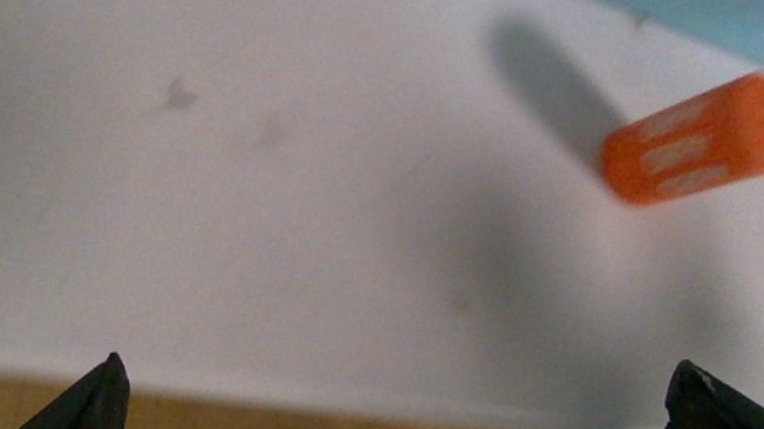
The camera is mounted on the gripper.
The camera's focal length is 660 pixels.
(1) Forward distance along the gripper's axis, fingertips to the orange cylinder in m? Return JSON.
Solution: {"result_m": 0.192}
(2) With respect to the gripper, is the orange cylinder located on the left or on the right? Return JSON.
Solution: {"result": "right"}
